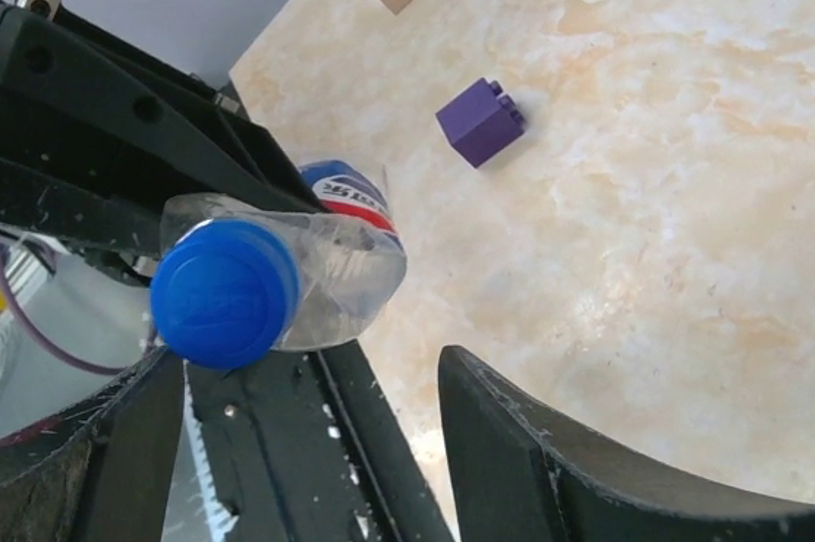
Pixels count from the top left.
To open up space between the gripper and the purple cube near (x=481, y=120), which way should the gripper move sideways?
Left.

do the fingertips undershoot the purple cube near (x=481, y=120) when the gripper goes 20 centimeters forward? Answer yes or no.
Yes.

To reach the bottle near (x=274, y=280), which way would the purple cube near (x=481, y=120) need to slide across the image, right or left?
Left.

To reach the bottle, which vertical direction in the picture must the purple cube near (x=481, y=120) travel?
Down.

Would a robot that picked up the purple cube near (x=481, y=120) and carried it to the bottle need to move it farther from the camera or closer to the camera?
Closer.

